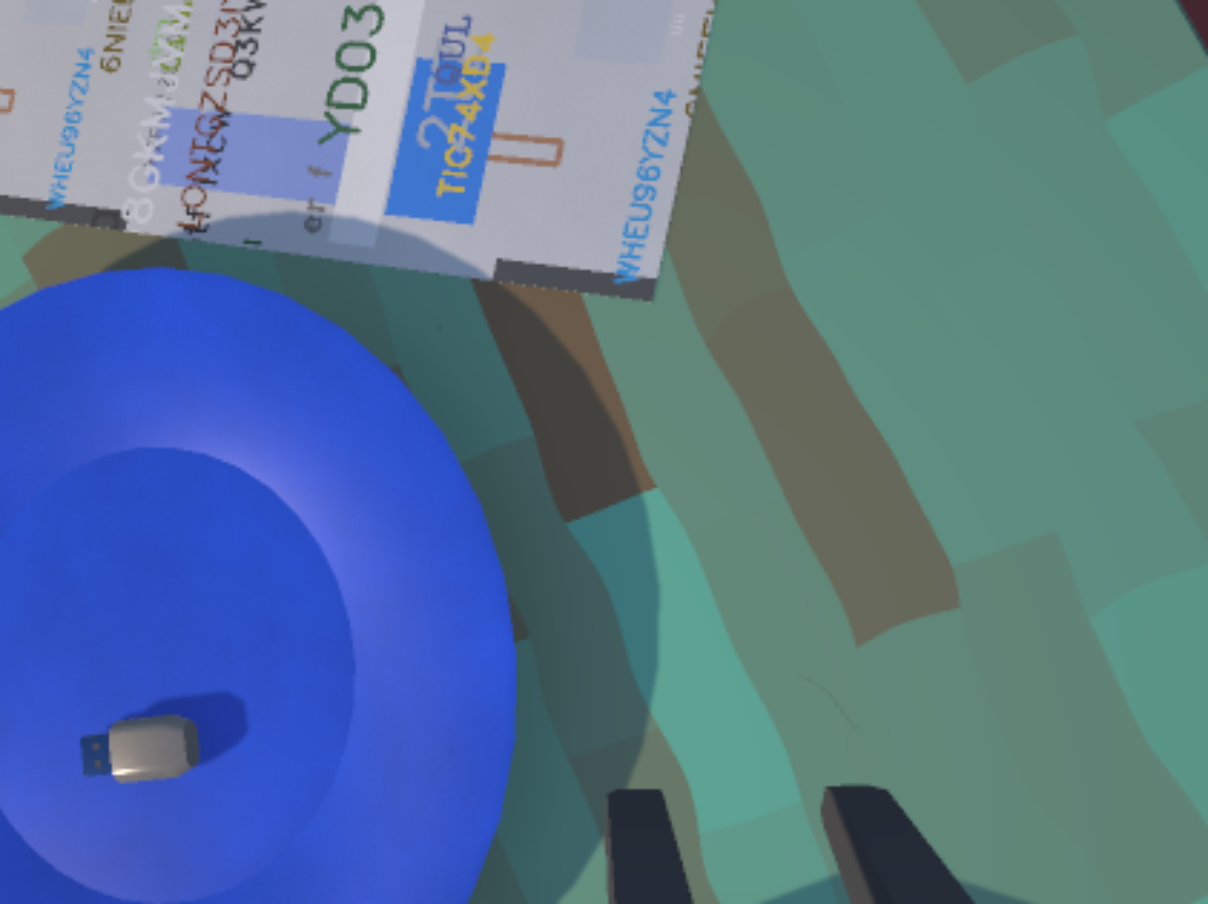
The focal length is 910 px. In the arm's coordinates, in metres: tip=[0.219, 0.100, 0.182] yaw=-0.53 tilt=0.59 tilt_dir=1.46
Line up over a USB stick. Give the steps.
USB stick: pixel (142, 750)
Going straight down, the gripper lands at: (746, 684)
Error right in the picture ≈ -0.175 m
Error up in the picture ≈ -0.020 m
Picture right, in the arm's axes = (cos(yaw), sin(yaw)) = (cos(-0.53), sin(-0.53)) = (0.863, -0.506)
Picture up, in the arm's axes = (-sin(yaw), cos(yaw)) = (0.506, 0.863)
Move = error right × picture right + error up × picture up = -0.175 × (0.863, -0.506) + (-0.020) × (0.506, 0.863) = (-0.161, 0.071) m
New position = tip + move = (0.219, 0.100) + (-0.161, 0.071) = (0.058, 0.171) m
Length of the move = √((-0.161)² + 0.071²) = 0.176 m
Lined up before moving (within 0.02 m)? 0.176 ≥ 0.02, so no
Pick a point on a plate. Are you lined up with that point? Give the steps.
Plate: pixel (150, 584)
Going straight down, the gripper lands at: (746, 684)
Error right in the picture ≈ -0.178 m
Error up in the picture ≈ 0.029 m
Picture right, in the arm's axes = (cos(yaw), sin(yaw)) = (cos(-0.53), sin(-0.53)) = (0.863, -0.506)
Picture up, in the arm's axes = (-sin(yaw), cos(yaw)) = (0.506, 0.863)
Move = error right × picture right + error up × picture up = -0.178 × (0.863, -0.506) + 0.029 × (0.506, 0.863) = (-0.139, 0.115) m
New position = tip + move = (0.219, 0.100) + (-0.139, 0.115) = (0.080, 0.215) m
Length of the move = √((-0.139)² + 0.115²) = 0.180 m
Lined up (within 0.02 m)? 0.180 ≥ 0.02, so no
